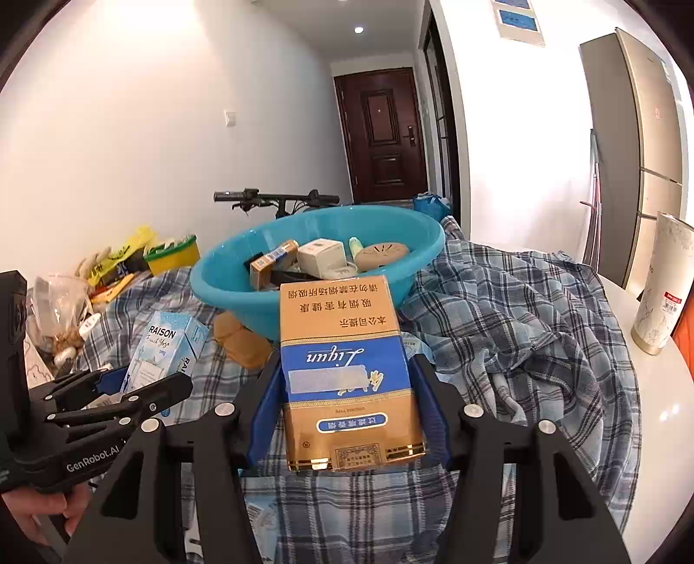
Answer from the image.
- Camera-to-point at [459, 135] range? A rough figure will do.
- 1.33 meters.
- The point at [478, 130] closer than the point at [165, 326]? Reply YES or NO.
- NO.
- Next, the distance between the point at [165, 326] and the point at [220, 117]. A rough figure will do.
- 1.40 meters.
- need distance the point at [526, 290] to the point at [478, 130]
A rough figure will do.
- 1.34 meters.
- If I drew a straight line from the point at [459, 135] to the point at [356, 60], how long would it be? A rough figure will do.
- 3.07 meters.
- distance camera the point at [526, 290]
A rough figure will do.
- 0.29 meters.
- Figure out the depth difference between the point at [356, 60] and the closer point at [220, 117]
A rough figure will do.
- 1.87 meters.
